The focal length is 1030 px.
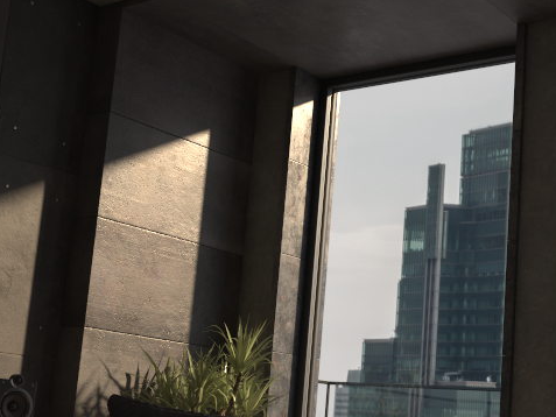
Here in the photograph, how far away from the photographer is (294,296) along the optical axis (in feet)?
20.9

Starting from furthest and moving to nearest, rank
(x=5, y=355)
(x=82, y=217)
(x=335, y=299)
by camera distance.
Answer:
(x=335, y=299) → (x=82, y=217) → (x=5, y=355)

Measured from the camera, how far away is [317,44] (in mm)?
6153

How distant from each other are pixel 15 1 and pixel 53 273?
146 cm

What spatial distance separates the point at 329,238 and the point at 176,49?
58.4 inches

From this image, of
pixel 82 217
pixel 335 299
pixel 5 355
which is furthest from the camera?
pixel 335 299

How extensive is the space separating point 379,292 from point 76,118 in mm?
2022

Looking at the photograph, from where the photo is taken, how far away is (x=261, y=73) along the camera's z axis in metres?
6.74

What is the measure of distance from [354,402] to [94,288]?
1.68 m

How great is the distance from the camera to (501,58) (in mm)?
5912

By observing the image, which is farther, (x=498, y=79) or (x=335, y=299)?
(x=335, y=299)

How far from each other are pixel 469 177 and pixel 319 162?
3.56 feet

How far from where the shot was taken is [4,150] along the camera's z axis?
5435 mm

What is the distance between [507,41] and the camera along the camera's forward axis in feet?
19.1

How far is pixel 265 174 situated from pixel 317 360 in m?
1.22

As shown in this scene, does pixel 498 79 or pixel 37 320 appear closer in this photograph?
pixel 37 320

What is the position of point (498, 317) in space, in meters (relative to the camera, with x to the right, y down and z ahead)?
(1.21, 0.60, 5.58)

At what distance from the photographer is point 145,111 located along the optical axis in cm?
596

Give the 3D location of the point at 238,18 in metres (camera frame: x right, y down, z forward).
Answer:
(-0.22, -1.07, 5.87)

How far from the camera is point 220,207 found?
252 inches

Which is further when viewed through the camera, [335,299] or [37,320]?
[335,299]

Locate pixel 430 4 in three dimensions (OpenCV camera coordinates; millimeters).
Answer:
(807, -1078, 5434)

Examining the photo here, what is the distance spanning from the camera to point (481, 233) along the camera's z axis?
5759 mm
